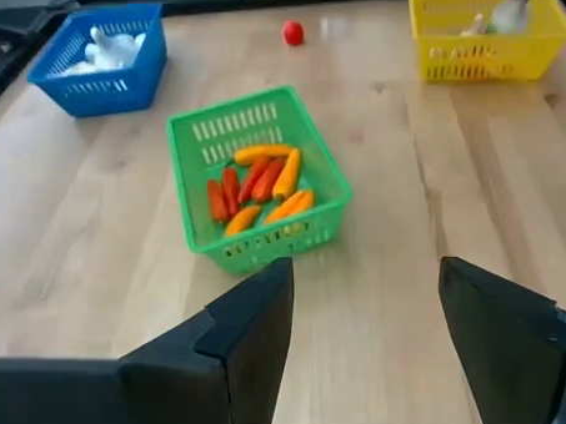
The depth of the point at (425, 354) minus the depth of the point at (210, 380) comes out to 192 mm.
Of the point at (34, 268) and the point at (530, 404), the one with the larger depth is the point at (34, 268).
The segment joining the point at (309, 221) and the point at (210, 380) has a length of 229 mm.
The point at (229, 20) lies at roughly 587 mm from the camera.
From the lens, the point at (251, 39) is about 544 mm away.
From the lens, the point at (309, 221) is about 283 mm away.
